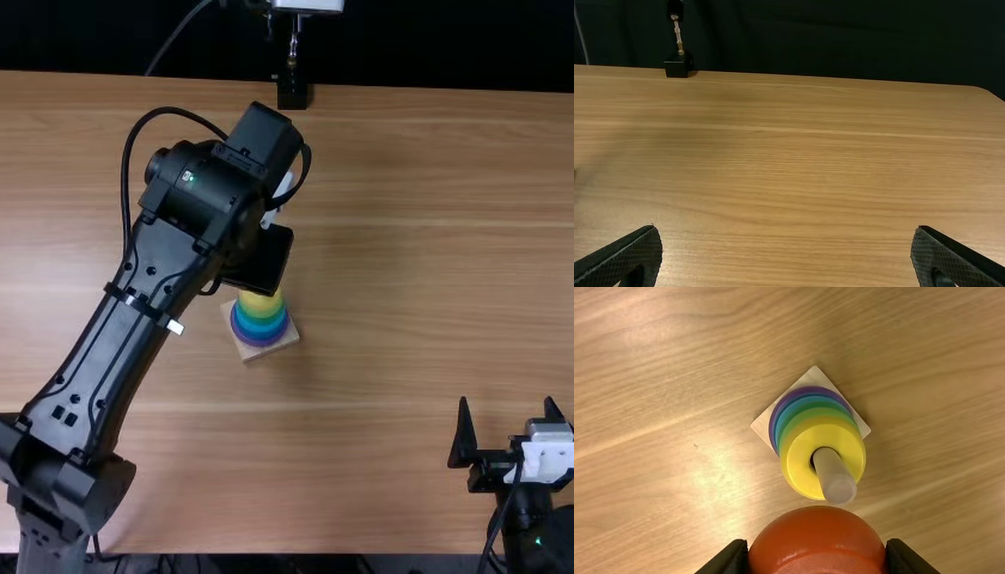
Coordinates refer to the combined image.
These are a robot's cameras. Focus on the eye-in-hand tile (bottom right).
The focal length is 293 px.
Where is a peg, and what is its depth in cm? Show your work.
Position in the image: (833, 478)
Opposite edges: (820, 481), (848, 469)
Span in pixels = √((848 - 820)² + (481 - 469)²) = 30 px
Physical span ≈ 1.3 cm
Depth = focal length · physical span / span in pixels = 293 · 1.3 / 30 = 12.7 cm
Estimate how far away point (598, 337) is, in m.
0.26
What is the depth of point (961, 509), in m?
0.34
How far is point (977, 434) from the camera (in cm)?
31.5
